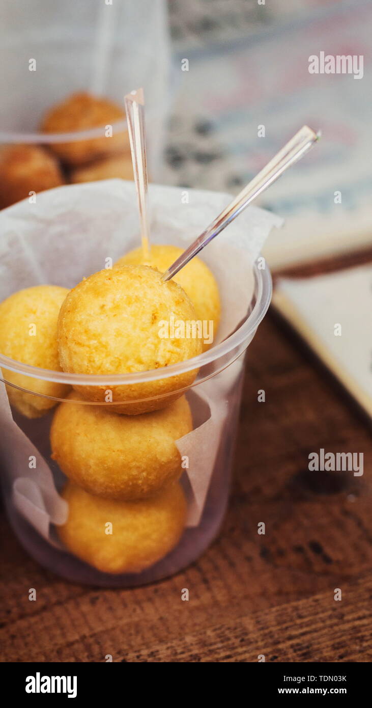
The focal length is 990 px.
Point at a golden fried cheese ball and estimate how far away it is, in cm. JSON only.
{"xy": [127, 335], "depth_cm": 28.2}
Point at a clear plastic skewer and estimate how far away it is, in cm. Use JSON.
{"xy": [139, 161], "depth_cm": 29.1}
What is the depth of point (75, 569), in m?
0.336
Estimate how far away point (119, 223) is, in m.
0.349
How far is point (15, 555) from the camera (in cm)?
34.5
